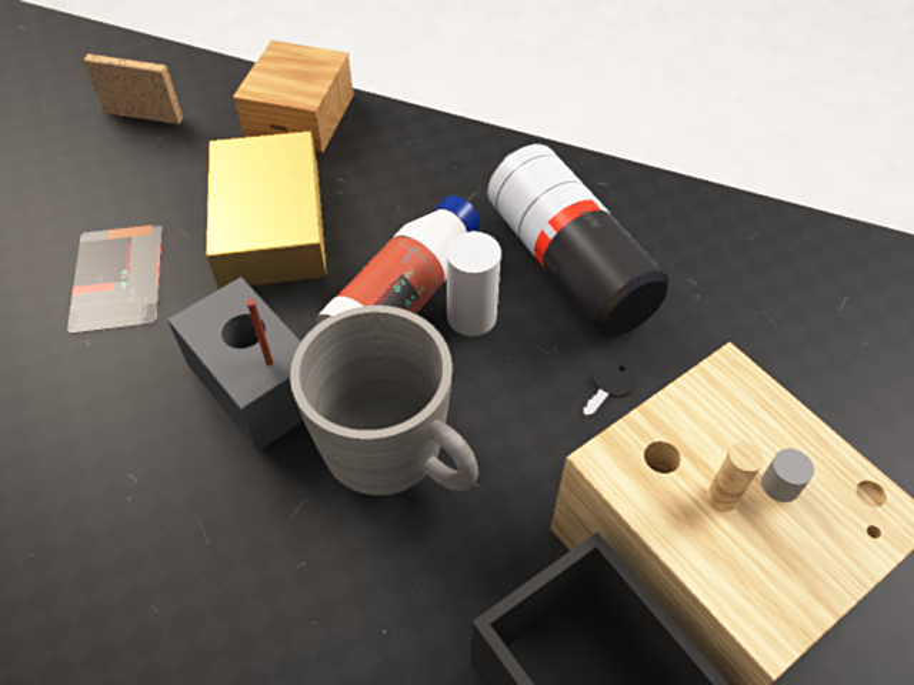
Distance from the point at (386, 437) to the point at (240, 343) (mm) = 141
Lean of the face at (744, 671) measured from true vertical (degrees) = 0
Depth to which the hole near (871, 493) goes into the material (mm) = 5
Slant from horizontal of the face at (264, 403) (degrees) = 89
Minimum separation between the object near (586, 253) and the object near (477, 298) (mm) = 36
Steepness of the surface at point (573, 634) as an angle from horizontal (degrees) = 0
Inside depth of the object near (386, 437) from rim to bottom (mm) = 68
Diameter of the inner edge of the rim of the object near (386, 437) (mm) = 71
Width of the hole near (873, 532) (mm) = 6
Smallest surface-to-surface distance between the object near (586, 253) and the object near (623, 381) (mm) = 15
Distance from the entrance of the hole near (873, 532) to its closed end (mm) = 8
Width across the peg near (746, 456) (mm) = 14
